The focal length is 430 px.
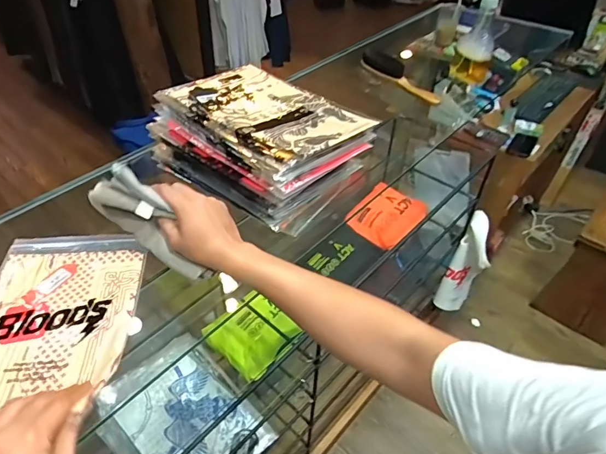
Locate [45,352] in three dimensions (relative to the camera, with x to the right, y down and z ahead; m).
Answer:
(-0.297, 0.145, 0.470)

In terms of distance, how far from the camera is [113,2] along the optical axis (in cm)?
221.8

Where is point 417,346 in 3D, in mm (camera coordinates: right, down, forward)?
(116, 122, 452)

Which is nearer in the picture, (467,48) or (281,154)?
(281,154)

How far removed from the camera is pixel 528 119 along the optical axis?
5.362 feet

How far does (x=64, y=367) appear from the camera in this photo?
18.09 inches

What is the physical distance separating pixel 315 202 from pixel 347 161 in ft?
0.273

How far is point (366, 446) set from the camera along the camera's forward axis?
4.921ft

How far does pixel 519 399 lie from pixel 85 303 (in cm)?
47.2

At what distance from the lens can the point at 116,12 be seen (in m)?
2.231

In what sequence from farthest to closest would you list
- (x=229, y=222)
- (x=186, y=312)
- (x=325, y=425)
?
1. (x=325, y=425)
2. (x=186, y=312)
3. (x=229, y=222)

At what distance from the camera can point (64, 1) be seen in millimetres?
2249

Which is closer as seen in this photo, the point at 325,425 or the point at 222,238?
the point at 222,238

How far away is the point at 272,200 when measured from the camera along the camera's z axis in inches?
22.81

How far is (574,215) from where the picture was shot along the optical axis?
7.390 feet

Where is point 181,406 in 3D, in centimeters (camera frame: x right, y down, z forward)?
(-28.6, 42.2, 98.8)

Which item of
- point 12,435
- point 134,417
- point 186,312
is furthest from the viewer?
point 186,312

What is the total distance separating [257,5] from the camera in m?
2.620

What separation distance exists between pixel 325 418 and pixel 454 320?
2.763 feet

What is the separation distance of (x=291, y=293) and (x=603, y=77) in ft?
6.258

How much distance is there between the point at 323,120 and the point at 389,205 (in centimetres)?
89.9

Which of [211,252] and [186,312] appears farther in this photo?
[186,312]

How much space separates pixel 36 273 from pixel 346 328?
411 millimetres
